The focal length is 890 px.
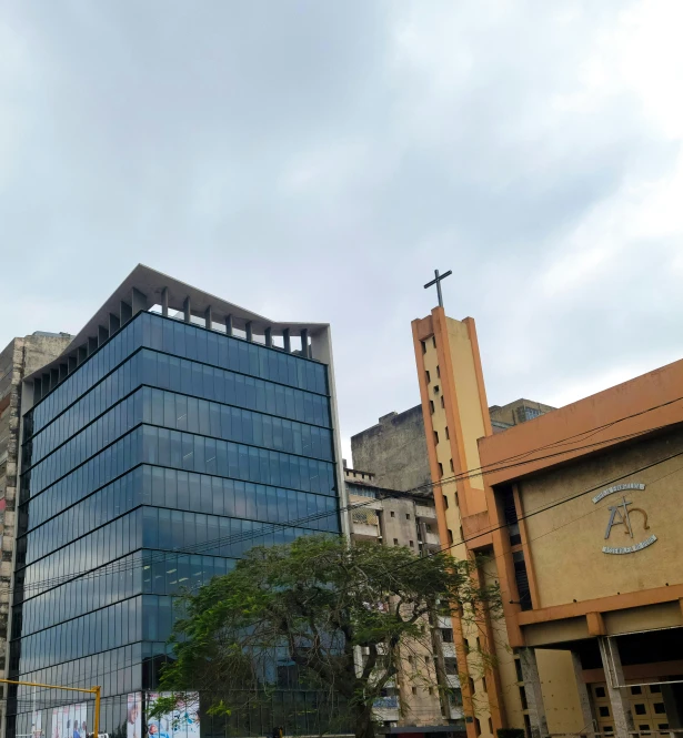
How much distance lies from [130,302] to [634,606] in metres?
49.5

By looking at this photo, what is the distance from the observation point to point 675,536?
33844 millimetres

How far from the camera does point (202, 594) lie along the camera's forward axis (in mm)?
42125

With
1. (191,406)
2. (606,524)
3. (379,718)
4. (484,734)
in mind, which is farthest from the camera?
(191,406)

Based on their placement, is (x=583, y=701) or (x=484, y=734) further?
(x=484, y=734)

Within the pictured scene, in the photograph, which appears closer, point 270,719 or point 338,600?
point 338,600

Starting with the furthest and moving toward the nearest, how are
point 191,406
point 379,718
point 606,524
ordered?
point 191,406, point 379,718, point 606,524

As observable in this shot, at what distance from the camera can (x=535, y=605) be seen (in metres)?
38.1

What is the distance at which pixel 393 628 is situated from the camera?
117ft

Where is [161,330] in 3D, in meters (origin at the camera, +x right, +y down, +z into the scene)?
(-13.96, -3.02, 69.06)

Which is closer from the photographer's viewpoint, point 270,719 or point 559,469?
point 559,469

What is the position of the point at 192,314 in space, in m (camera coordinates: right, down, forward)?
(-12.50, -4.57, 74.75)

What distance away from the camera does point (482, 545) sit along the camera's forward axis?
43.7 meters

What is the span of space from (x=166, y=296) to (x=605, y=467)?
43.5m

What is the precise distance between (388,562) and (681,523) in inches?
477

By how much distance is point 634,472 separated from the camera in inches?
1395

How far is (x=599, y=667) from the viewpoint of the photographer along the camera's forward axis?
136 ft

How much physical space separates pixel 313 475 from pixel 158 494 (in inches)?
601

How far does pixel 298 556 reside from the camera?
38719 mm

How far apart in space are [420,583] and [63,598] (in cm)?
4141

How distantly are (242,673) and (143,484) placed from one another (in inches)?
1096

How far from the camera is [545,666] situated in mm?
42938

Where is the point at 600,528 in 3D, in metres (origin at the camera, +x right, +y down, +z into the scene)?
(10.60, 6.55, 36.47)
